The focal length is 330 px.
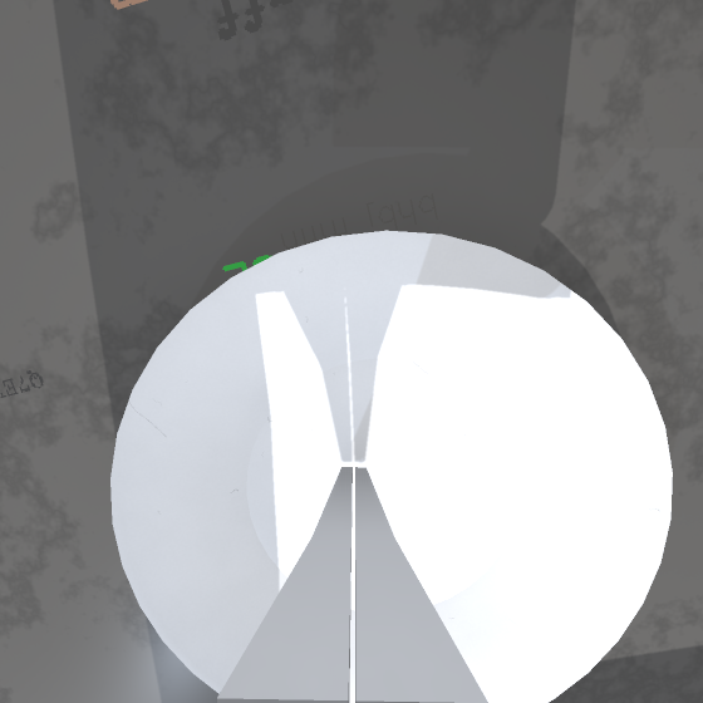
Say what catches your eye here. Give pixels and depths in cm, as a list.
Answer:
- plate (446, 434): 11.4 cm

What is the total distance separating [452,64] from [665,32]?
0.064m

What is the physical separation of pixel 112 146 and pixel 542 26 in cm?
13.9

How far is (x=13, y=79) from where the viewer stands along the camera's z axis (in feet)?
0.338

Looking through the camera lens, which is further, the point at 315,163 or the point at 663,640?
the point at 663,640

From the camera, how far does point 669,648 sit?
5.10 inches

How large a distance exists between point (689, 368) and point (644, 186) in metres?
0.064

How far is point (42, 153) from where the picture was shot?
106 mm

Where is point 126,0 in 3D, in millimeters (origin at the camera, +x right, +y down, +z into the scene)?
(-69, -107, 99)

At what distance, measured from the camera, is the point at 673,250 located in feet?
0.353

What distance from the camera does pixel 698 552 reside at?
0.405ft

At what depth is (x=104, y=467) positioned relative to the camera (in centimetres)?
12.2

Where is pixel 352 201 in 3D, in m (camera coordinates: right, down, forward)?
(0.000, -0.049, 0.107)

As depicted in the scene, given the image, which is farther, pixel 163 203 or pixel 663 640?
pixel 663 640

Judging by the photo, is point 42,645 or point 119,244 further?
point 42,645

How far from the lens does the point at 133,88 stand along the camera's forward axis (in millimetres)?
103

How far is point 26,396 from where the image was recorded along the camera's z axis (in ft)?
0.388

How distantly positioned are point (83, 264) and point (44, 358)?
3.7cm
